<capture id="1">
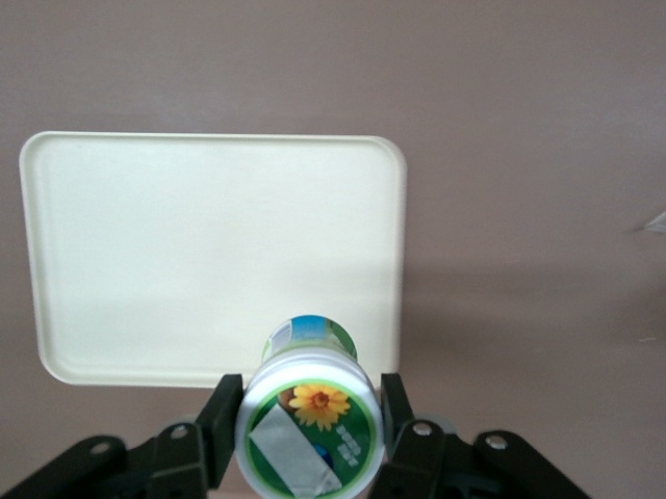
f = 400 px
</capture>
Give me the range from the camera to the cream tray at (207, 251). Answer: 0.422 m
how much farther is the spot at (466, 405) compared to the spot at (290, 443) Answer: 0.314 m
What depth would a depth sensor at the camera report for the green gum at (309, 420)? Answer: 0.135 m
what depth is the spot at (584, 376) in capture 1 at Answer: 0.443 m
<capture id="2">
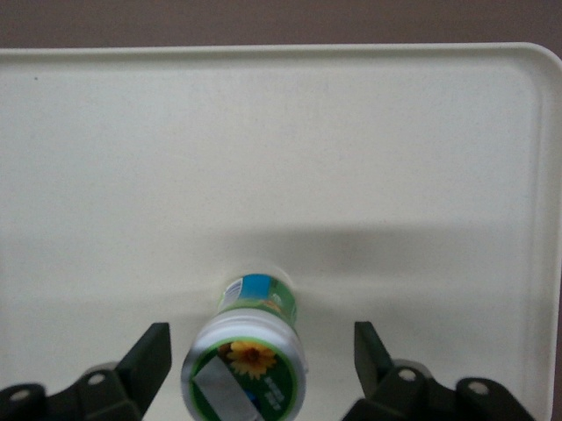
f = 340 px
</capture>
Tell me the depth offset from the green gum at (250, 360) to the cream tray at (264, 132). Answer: 0.070 m
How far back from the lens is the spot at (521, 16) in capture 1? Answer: 0.385 m
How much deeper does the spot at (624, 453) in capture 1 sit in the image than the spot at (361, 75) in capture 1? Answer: 0.062 m
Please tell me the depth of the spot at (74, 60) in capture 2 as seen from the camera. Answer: 0.211 m
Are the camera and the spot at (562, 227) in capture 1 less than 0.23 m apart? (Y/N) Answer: N
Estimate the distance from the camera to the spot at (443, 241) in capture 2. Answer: 0.224 m
